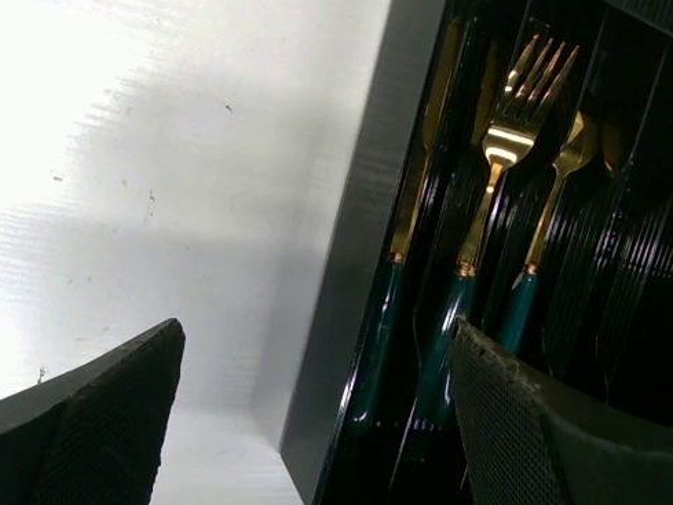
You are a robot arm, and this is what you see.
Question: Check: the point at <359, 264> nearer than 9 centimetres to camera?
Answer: no

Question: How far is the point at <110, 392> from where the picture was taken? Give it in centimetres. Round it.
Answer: approx. 10 centimetres

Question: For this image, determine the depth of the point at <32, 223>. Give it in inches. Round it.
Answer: approx. 8 inches

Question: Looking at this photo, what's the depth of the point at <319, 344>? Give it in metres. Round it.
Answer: approx. 0.25 metres

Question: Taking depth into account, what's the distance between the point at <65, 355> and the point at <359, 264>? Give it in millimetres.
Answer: approx. 128 millimetres

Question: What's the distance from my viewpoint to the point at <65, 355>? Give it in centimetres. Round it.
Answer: approx. 22 centimetres

